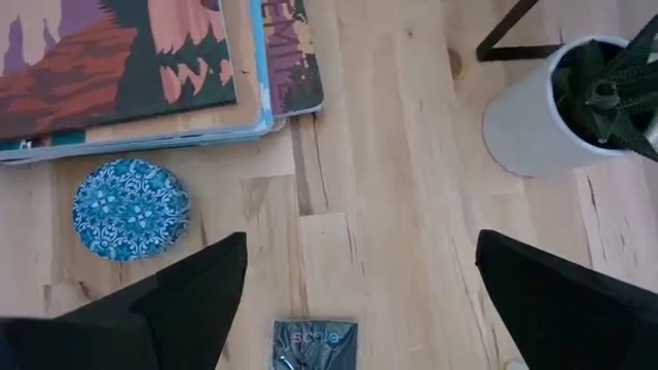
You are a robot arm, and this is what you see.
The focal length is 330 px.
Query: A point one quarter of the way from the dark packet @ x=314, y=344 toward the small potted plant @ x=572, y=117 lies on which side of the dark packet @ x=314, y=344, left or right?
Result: Right
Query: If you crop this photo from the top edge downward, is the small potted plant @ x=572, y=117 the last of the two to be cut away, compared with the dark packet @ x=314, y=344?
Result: No
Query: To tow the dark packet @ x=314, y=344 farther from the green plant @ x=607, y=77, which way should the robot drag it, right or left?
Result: Left
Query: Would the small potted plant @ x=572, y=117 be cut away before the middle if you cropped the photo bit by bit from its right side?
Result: Yes
